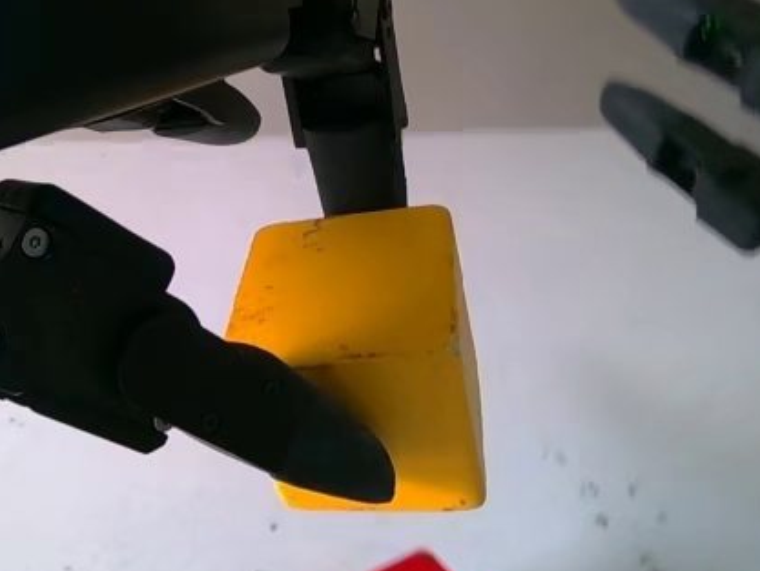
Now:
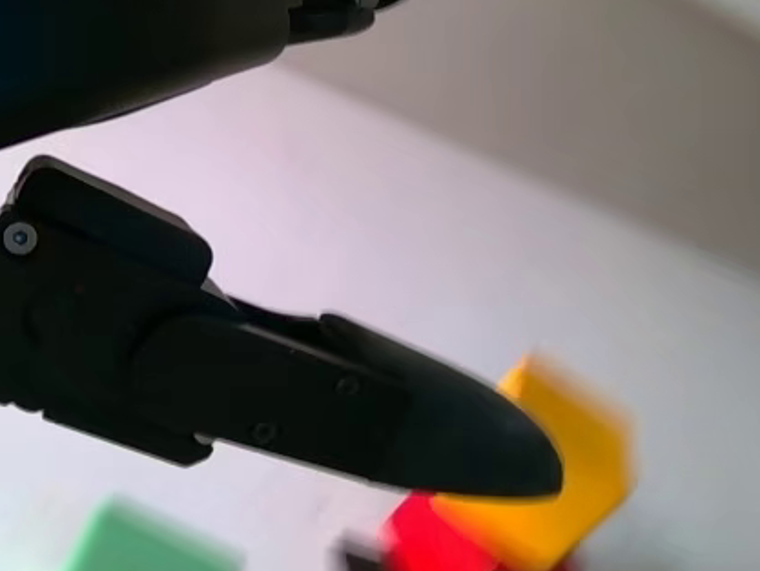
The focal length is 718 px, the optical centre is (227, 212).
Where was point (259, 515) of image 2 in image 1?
out of view
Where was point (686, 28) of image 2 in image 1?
out of view
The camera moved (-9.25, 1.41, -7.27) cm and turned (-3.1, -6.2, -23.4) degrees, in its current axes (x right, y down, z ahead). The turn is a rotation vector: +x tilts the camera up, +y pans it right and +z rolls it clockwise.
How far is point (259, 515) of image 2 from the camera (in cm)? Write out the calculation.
In image 1: out of view, so can't triangulate
Depth ~ 28.1 cm
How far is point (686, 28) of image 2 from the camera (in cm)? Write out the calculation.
In image 1: out of view, so can't triangulate
Depth ~ 58.4 cm
